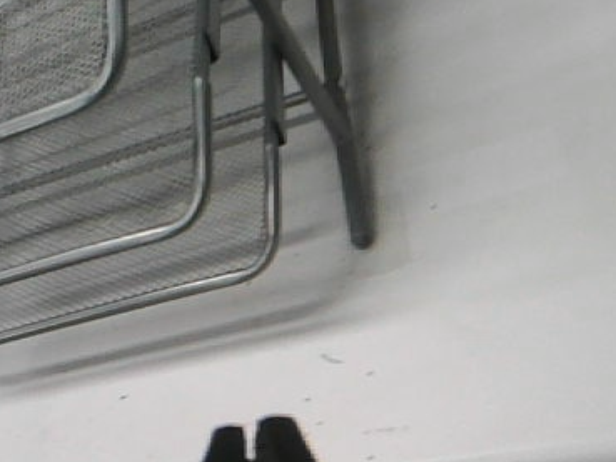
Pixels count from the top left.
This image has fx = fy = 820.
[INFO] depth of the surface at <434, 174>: 39.5 cm
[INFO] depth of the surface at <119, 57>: 27.3 cm
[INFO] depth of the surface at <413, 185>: 39.7 cm
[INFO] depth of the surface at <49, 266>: 34.1 cm
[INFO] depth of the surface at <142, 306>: 37.7 cm
